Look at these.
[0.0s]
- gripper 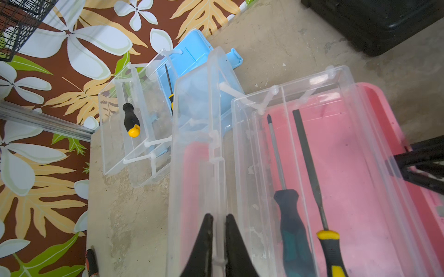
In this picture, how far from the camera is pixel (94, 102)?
57.6 cm.
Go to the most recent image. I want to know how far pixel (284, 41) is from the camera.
37.8 cm.
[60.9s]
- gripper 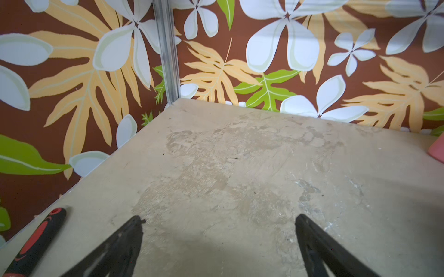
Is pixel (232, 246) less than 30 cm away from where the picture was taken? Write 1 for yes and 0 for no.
1
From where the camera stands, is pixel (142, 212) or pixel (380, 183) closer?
Pixel (142, 212).
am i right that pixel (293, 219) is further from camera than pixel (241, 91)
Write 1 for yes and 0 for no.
0
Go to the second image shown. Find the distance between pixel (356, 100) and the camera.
43.3 cm.
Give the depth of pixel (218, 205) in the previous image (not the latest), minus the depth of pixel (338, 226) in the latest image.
-10.8 cm.
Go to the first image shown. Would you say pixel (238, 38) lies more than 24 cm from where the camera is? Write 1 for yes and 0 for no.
1
